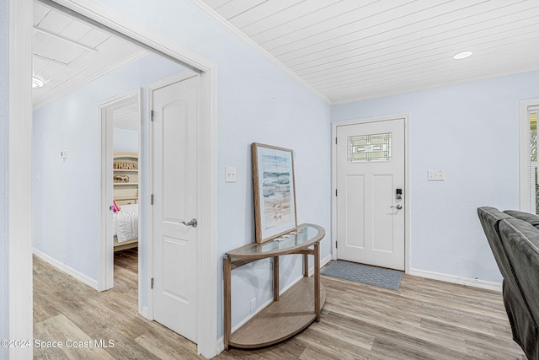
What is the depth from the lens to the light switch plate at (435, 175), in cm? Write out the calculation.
Edges: (427, 175), (444, 175)
Real span parallel to the image plane ~ 21.8 cm
Span in the image = 444 - 427 = 17 px
Focal length ~ 260 px
Depth = focal length * real span / span in the image = 260 * 21.8 / 17 = 333.4 cm
